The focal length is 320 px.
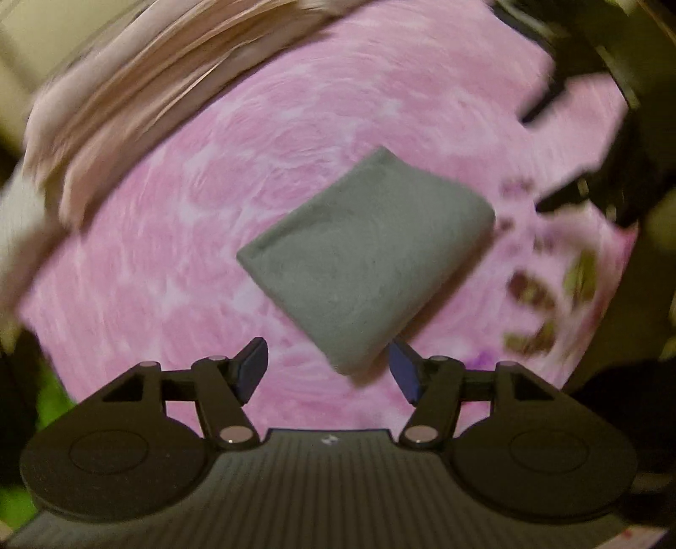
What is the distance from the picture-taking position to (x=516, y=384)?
3.04 inches

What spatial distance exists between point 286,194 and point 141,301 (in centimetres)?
27.0

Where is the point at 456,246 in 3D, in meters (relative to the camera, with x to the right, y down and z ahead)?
(0.131, -0.020, 0.317)

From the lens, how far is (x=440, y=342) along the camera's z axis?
0.31 m

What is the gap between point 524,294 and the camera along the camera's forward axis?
11.40 inches

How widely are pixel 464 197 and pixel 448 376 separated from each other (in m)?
0.30

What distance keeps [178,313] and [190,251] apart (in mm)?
96

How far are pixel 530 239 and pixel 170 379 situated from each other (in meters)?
0.36

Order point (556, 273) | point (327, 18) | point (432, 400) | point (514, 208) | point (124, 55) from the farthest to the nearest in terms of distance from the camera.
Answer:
1. point (327, 18)
2. point (124, 55)
3. point (514, 208)
4. point (556, 273)
5. point (432, 400)

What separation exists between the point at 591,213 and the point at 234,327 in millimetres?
476

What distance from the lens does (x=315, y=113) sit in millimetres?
497

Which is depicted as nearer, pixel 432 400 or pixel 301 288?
pixel 432 400

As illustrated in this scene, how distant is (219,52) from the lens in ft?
1.77

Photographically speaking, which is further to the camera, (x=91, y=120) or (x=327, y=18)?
(x=327, y=18)

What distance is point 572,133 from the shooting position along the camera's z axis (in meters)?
0.36

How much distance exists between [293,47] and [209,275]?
618 millimetres

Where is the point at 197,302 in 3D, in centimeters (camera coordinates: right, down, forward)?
(-17.8, 4.8, 38.3)

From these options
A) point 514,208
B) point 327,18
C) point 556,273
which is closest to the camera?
point 556,273

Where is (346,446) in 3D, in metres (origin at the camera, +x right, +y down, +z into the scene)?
(0.003, 0.038, 0.058)

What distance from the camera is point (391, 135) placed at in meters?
0.43

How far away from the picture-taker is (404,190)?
363 mm

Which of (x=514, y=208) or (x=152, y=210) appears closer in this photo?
(x=514, y=208)

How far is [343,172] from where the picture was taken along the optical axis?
1.383 feet
